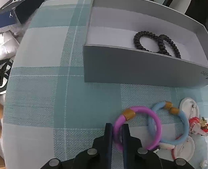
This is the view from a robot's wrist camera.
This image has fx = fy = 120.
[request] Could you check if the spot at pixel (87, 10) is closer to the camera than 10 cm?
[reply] No.
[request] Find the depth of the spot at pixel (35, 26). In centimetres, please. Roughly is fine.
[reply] ~17 cm.
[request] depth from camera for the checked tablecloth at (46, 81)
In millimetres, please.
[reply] ~133 mm.
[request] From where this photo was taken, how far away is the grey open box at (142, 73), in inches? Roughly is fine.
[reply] ~5 in.
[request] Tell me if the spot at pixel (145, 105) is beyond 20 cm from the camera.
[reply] No.
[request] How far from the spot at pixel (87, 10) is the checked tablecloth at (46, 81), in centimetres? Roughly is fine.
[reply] ~15 cm.
